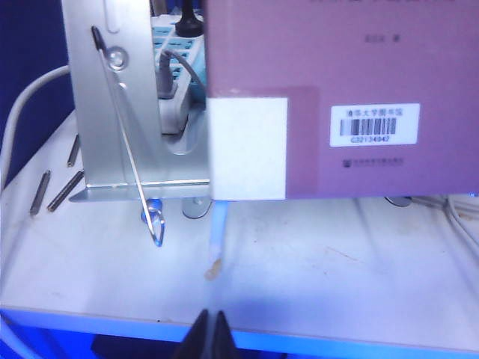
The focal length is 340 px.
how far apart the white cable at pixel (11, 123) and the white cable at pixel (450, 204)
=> 0.349 m
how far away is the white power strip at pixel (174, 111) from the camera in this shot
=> 0.322 m
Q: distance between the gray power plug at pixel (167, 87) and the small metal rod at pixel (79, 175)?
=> 0.114 m
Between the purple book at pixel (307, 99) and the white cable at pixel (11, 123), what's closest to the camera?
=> The purple book
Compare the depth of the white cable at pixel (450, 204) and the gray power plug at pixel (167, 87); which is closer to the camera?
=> The white cable
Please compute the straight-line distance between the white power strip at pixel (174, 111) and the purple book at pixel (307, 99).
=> 0.201 m
